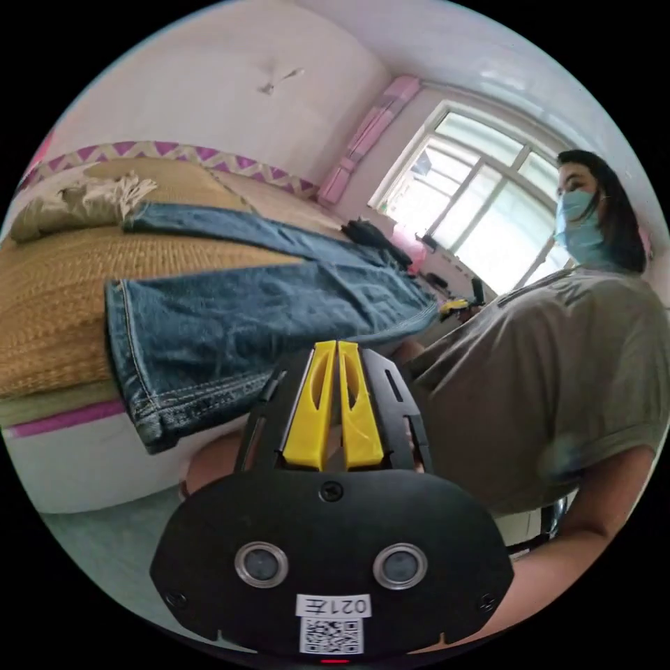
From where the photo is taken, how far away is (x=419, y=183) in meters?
2.414

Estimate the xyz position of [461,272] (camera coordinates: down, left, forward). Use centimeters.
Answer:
(-98.2, -178.0, 243.7)

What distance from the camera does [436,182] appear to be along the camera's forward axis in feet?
7.444

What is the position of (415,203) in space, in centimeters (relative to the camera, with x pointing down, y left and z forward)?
(-217.5, -122.1, 255.2)

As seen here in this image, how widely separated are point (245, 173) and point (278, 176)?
575mm

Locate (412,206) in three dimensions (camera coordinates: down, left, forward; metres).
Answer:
(-2.126, -1.180, 2.594)

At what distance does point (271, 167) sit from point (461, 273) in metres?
3.322

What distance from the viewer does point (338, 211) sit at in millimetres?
3080

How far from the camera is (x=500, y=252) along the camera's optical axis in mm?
2050

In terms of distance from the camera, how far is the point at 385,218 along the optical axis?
2.759 meters

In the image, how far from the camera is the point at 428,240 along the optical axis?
2.556 m

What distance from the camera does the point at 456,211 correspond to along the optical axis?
7.328 feet

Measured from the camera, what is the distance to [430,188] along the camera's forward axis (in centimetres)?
235.6

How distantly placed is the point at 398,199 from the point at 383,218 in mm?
447

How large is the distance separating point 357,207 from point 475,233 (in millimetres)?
1937

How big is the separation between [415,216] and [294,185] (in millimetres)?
2123

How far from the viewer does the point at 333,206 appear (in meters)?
3.088
